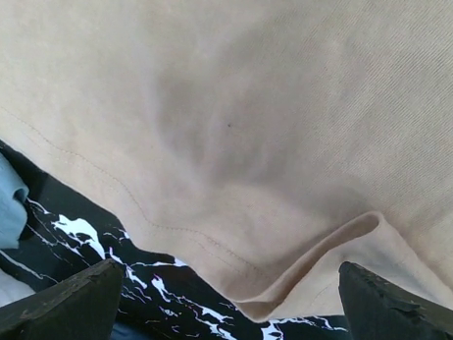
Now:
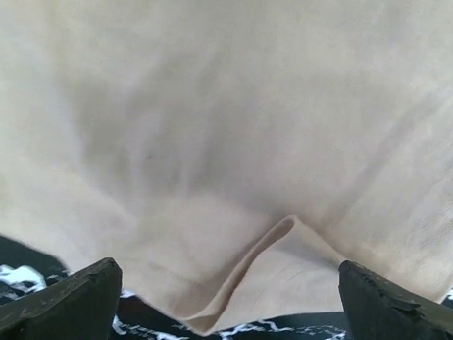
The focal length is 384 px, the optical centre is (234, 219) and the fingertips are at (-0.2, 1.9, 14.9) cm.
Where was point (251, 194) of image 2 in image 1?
[336, 180]
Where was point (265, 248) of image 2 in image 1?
[341, 244]
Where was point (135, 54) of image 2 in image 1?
[234, 8]
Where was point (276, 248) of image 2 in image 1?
[352, 244]
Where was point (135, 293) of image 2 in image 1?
[188, 264]
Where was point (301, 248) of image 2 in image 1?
[380, 248]
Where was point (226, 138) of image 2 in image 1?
[319, 114]
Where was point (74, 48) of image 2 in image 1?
out of view
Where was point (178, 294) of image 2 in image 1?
[233, 273]
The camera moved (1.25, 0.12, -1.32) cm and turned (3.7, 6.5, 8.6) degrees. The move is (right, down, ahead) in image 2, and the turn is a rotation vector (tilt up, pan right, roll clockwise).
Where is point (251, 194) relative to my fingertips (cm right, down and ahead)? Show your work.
In image 1: (336, 180)
Lens distortion: small
With the camera's turn undone = (336, 180) rotated by (-3.7, -6.5, -8.6) degrees = (285, 194)
Shift in x = 285 - 251 = 34 px
Pixels from centre = 285 - 234 = 51 px
Depth = (focal length * move right - pixels from centre * move ahead) / shift = (384 * 1.25 - 51 * (-1.32)) / 34 = (480 - (-67.32)) / 34 = 547.32 / 34 = 16.1 cm
Right of the camera = (x - centre x) * depth / focal length = (251 - 234) * 16.1 / 384 = 0.7 cm
Down from the camera = (y - centre y) * depth / focal length = (194 - 219) * 16.1 / 384 = -1.0 cm
From the fingertips = (right, down, depth) - fingertips = (0.7, -1.0, 16.1) - (-0.2, 1.9, 14.9) = (0.9, -2.9, 1.2) cm
Between the fingers? no
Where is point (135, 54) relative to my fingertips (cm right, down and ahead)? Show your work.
In image 1: (234, 8)
Lens distortion: small
With the camera's turn undone = (234, 8) rotated by (-3.7, -6.5, -8.6) degrees = (162, 43)
Shift in x = 162 - 135 = 27 px
Pixels from centre = 162 - 234 = -72 px
Depth = (focal length * move right - pixels from centre * move ahead) / shift = (384 * 1.25 - (-72) * (-1.32)) / 27 = (480 - 95.04) / 27 = 384.96 / 27 = 14.3 cm
Right of the camera = (x - centre x) * depth / focal length = (135 - 234) * 14.3 / 384 = -3.7 cm
Down from the camera = (y - centre y) * depth / focal length = (54 - 219) * 14.3 / 384 = -6.1 cm
From the fingertips = (right, down, depth) - fingertips = (-3.7, -6.1, 14.3) - (-0.2, 1.9, 14.9) = (-3.5, -8.0, -0.6) cm
Between the fingers? no
